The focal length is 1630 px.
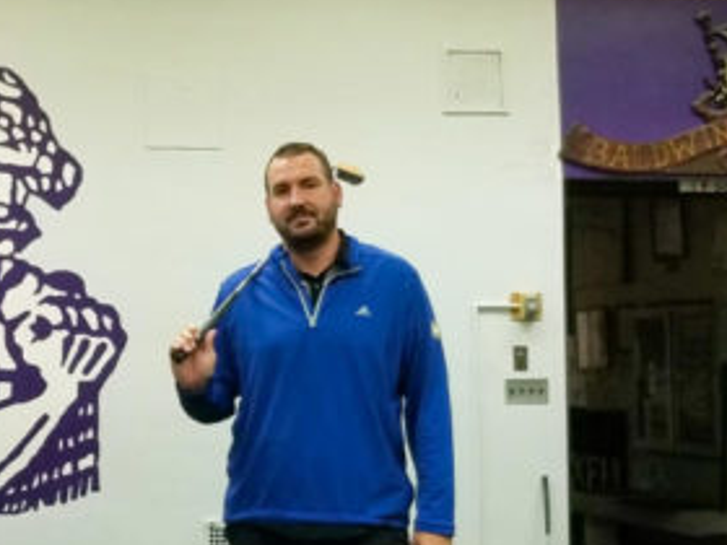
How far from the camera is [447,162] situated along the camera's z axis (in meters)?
6.85

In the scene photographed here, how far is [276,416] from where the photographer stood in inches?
127

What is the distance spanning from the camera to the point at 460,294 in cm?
682

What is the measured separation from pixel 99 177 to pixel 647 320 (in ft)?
16.2

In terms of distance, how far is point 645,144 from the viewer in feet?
23.0

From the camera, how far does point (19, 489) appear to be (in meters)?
6.34

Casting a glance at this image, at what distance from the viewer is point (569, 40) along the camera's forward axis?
23.0 feet

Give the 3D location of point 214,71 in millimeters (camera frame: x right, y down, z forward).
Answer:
(-614, -825, 6650)

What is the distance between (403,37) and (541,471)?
6.21 ft

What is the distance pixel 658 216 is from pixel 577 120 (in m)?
3.35

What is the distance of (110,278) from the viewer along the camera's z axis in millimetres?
6505

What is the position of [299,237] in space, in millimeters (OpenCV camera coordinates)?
(-131, -71, 3320)

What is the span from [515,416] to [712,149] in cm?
142

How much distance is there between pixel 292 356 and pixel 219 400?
27cm

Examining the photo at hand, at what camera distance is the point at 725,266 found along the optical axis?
369 inches

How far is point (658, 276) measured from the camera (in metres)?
10.4

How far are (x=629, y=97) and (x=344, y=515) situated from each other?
13.8ft

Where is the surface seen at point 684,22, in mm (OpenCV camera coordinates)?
(1361, -1071, 7115)
